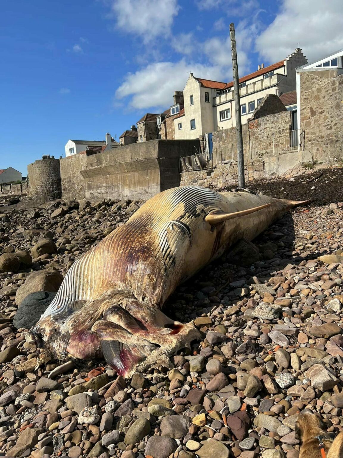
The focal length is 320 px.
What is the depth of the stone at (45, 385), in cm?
301.4
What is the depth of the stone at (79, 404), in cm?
267.4
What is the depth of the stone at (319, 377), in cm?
238.5
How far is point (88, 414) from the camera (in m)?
2.49
